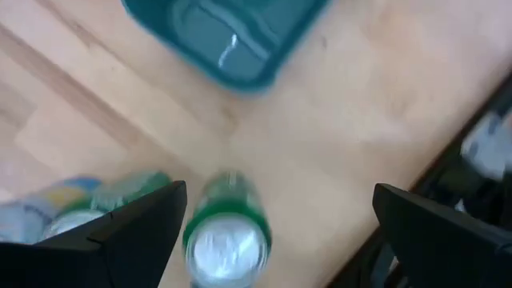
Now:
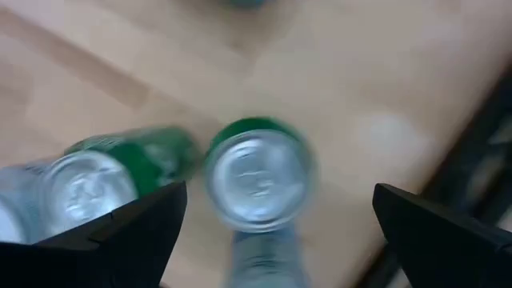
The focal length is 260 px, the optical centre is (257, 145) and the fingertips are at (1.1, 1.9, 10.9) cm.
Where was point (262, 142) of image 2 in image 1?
[232, 225]
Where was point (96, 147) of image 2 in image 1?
[101, 207]
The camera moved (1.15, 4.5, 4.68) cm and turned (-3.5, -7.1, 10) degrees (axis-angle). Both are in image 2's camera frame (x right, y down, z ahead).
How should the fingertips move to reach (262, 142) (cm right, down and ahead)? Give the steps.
Same point in image 1: (232, 225)
Lens distortion: small
With the camera's turn undone = (232, 225) rotated by (3.5, 7.1, -10) degrees = (277, 208)
Shift in y = 208 − 142 = 66 px
Pixels from centre = 208 − 145 = 63 px
Depth = (focal length × move down − pixels from centre × move ahead) / shift = (260 × 4.5 − 63 × 4.68) / 66 = (1170 − 294.84) / 66 = 875.16 / 66 = 13.3 cm
Right of the camera = (x − centre x) × depth / focal length = (262 − 257) × 13.3 / 260 = 0.3 cm
Down from the camera = (y − centre y) × depth / focal length = (142 − 145) × 13.3 / 260 = -0.2 cm
Offset = (right, down, depth) − fingertips = (0.3, -0.2, 13.3) − (1.1, 1.9, 10.9) = (-0.8, -2.1, 2.4) cm
Would closing now pinch that exact spot? no
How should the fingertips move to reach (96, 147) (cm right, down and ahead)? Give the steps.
Same point in image 1: (101, 207)
Lens distortion: small
With the camera's turn undone = (101, 207) rotated by (3.5, 7.1, -10) degrees = (154, 209)
Shift in y = 209 − 147 = 62 px
Pixels from centre = 209 − 145 = 64 px
Depth = (focal length × move down − pixels from centre × move ahead) / shift = (260 × 4.5 − 64 × 4.68) / 62 = (1170 − 299.52) / 62 = 870.48 / 62 = 14.0 cm
Right of the camera = (x − centre x) × depth / focal length = (96 − 257) × 14.0 / 260 = -8.7 cm
Down from the camera = (y − centre y) × depth / focal length = (147 − 145) × 14.0 / 260 = 0.1 cm
Offset = (right, down, depth) − fingertips = (-8.7, 0.1, 14.0) − (1.1, 1.9, 10.9) = (-9.8, -1.8, 3.1) cm
Would closing now pinch that exact spot? no
